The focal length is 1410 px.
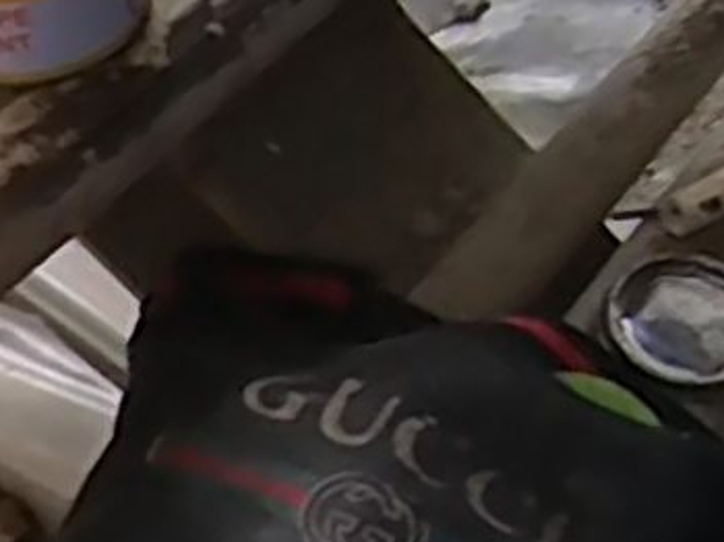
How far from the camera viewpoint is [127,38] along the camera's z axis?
0.493 metres

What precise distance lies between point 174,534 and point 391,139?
275mm

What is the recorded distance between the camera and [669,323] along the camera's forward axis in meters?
0.615

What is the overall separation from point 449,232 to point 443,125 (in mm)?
61

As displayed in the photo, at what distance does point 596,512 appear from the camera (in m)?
0.504

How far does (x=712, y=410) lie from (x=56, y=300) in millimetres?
492

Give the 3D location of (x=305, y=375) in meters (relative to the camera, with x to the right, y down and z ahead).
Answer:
(-0.021, 0.038, 0.521)

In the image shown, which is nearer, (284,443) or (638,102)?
(284,443)

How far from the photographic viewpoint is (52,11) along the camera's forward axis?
46.7cm

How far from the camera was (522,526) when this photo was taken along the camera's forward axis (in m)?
0.492

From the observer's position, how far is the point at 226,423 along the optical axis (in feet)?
1.674

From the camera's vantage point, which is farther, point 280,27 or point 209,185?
point 209,185

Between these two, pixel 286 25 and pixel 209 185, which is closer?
pixel 286 25

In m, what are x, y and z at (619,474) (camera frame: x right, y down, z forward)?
(0.093, 0.074, 0.511)

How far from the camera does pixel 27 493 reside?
84.3 cm

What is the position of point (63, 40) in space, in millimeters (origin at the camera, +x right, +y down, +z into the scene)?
(-100, -77, 474)

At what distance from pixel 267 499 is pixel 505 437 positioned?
0.092 m

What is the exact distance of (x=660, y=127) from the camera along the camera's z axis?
71.9 cm

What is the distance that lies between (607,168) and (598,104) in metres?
0.036

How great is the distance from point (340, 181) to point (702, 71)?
205mm

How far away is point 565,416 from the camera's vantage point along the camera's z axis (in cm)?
52.6
